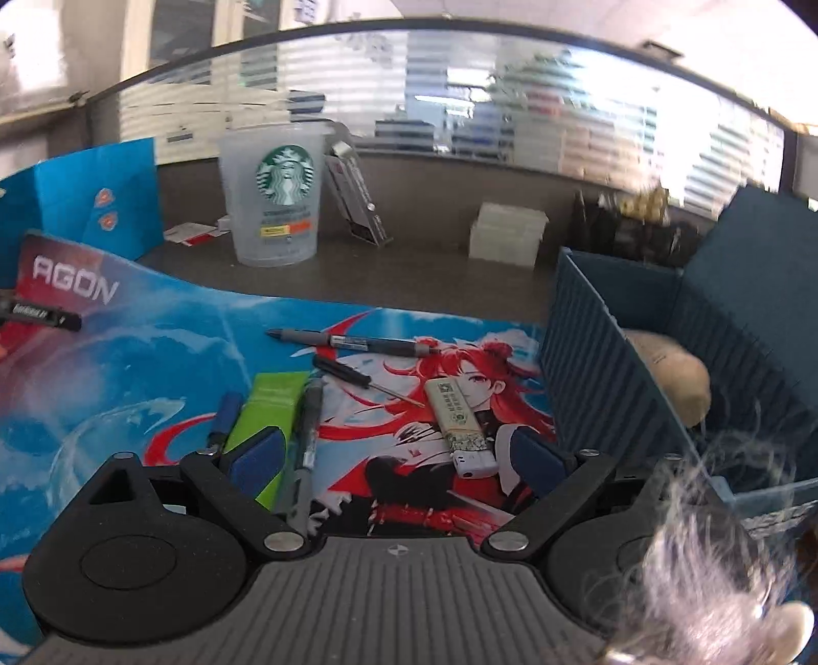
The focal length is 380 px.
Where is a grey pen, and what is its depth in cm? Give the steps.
Position in the image: (353, 341)
Opposite edges: (267, 334), (436, 352)
Span in pixels = √((436 − 267)² + (352 − 334)²) = 170 px
Real span ≈ 13.9 cm
Distance from the camera = focal length × real span / span in pixels = 380 × 13.9 / 170 = 31.1 cm
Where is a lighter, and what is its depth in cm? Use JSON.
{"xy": [460, 427], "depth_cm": 21.5}
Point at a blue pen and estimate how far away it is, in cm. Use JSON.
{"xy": [225, 415], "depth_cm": 20.7}
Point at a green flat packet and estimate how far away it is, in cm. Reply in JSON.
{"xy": [269, 409], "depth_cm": 21.7}
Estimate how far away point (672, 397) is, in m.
0.15
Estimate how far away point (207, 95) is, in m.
0.53
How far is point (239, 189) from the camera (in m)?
0.40
